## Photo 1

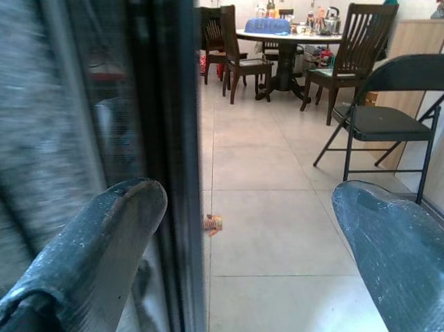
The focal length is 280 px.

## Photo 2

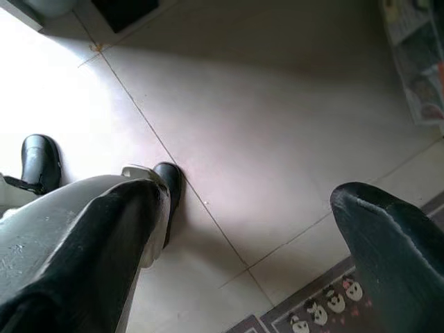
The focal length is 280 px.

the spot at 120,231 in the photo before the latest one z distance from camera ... 0.067 m.
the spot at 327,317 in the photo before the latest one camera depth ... 0.880 m.
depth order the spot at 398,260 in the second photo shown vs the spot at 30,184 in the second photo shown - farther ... The spot at 30,184 in the second photo shown.
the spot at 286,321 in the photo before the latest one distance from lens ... 0.873 m.
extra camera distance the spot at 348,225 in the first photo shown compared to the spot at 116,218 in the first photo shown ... 0.023 m.
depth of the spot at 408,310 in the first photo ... 0.063 m.
